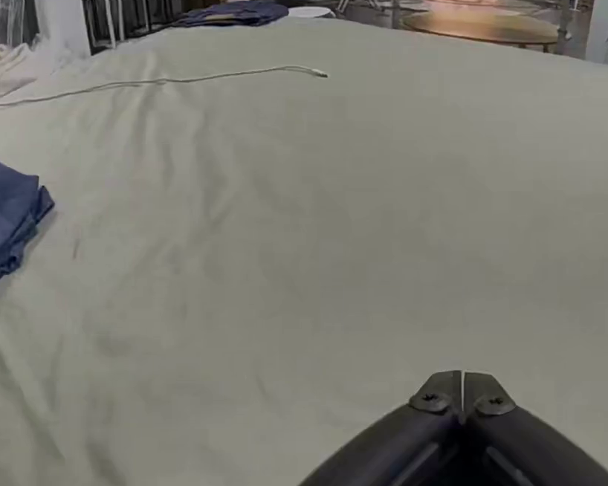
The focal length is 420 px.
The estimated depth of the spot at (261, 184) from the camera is 0.404 m.
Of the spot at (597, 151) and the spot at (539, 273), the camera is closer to the spot at (539, 273).
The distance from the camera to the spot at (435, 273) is 0.286 m.
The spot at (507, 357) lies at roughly 0.224 m from the camera.
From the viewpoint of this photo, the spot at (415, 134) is 0.450 m away.
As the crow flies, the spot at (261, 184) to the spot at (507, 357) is 0.269 m.
